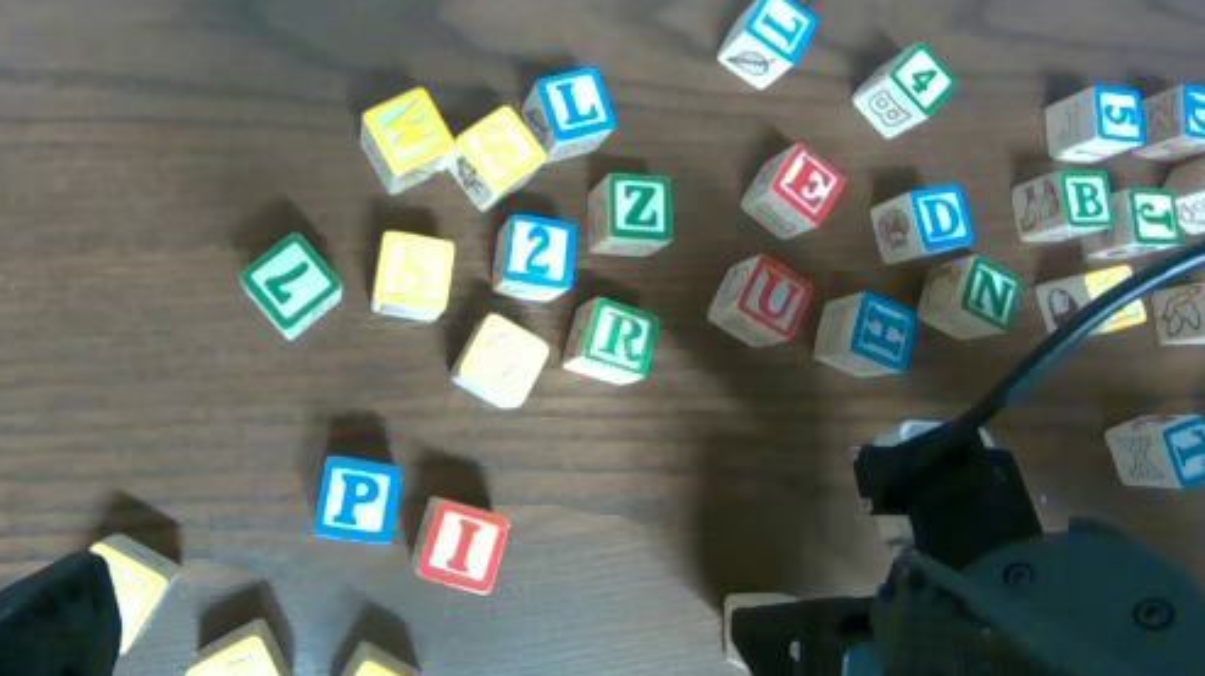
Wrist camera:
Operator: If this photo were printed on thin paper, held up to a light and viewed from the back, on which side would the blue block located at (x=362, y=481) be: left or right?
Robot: right
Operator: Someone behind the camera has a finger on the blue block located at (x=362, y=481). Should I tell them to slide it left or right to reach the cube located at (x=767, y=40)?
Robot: right
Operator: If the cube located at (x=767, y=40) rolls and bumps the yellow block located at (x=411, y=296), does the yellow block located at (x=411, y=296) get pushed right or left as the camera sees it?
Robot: left
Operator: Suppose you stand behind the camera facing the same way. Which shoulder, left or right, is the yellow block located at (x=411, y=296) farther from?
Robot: right
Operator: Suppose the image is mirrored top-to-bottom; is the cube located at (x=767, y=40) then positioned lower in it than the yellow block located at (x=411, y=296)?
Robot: yes
